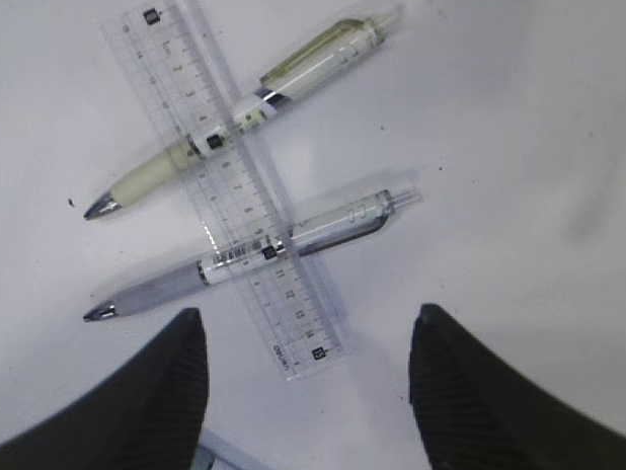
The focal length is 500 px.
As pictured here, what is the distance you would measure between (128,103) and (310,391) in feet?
0.486

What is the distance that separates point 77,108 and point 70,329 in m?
0.095

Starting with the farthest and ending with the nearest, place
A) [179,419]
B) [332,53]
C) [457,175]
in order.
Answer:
[457,175], [332,53], [179,419]

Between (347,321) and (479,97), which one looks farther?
(347,321)

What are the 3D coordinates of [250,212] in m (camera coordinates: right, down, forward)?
(-0.026, -0.009, 0.205)

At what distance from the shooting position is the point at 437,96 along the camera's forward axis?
0.201 m

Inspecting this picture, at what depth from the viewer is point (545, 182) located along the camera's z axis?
21.1 centimetres

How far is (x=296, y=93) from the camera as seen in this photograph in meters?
0.192

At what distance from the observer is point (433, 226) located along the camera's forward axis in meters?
0.214

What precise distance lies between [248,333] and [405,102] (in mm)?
121

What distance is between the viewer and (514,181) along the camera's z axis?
0.211 m

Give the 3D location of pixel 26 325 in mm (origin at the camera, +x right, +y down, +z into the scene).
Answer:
(-125, 39, 220)

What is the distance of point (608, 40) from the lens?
0.198 m

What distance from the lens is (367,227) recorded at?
0.675 feet

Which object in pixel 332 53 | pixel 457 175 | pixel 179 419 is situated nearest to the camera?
pixel 179 419

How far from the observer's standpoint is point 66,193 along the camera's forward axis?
0.206 meters

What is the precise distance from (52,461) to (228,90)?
16.0cm

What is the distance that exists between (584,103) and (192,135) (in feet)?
0.524

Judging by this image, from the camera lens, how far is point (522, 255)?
21.9cm

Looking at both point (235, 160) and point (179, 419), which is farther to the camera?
point (235, 160)

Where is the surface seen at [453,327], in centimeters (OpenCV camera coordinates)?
(2.9, 1.9, 10.4)

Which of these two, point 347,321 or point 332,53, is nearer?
point 332,53

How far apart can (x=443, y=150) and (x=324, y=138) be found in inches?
1.96
